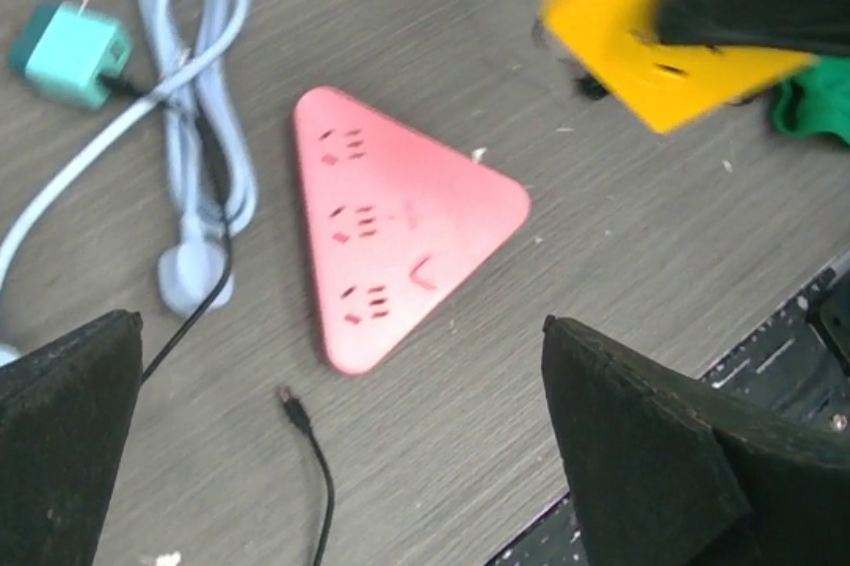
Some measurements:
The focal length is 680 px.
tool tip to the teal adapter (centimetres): 25.4
